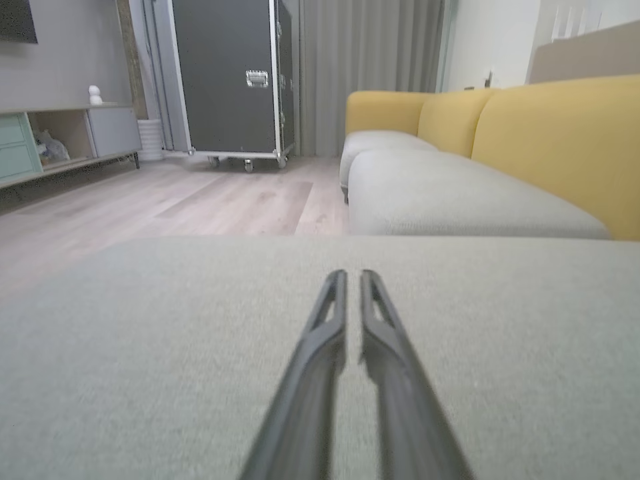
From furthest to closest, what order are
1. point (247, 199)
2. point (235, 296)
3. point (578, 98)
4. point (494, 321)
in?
point (247, 199)
point (578, 98)
point (235, 296)
point (494, 321)

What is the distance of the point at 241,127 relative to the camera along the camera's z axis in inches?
101.79

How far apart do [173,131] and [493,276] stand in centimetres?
402.6

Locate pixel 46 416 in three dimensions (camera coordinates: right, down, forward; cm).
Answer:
(-17.2, 11.1, 20.8)

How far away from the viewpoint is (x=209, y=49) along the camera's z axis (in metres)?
2.39

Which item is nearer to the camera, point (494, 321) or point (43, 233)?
point (494, 321)

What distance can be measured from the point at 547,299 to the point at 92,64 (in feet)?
11.31

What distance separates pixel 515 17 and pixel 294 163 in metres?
2.02

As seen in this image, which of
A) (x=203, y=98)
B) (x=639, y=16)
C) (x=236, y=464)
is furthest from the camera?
(x=203, y=98)

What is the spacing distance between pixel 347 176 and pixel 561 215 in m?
1.28

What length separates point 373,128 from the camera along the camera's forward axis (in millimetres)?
2757

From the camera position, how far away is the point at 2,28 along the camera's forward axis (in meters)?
1.90

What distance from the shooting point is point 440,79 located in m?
3.22

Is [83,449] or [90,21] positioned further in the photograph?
[90,21]

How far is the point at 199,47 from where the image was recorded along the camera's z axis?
2.39 metres

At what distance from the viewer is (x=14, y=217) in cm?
169.0

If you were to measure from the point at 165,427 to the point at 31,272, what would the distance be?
133.5 cm

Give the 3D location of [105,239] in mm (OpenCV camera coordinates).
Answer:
(-898, 0, 1438)

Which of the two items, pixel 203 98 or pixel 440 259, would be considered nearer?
pixel 440 259

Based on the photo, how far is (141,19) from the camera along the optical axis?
10.968 feet

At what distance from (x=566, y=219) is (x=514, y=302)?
529 millimetres

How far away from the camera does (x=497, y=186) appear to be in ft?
2.81

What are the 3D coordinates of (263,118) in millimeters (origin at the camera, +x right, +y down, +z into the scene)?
(-423, -920, 2548)
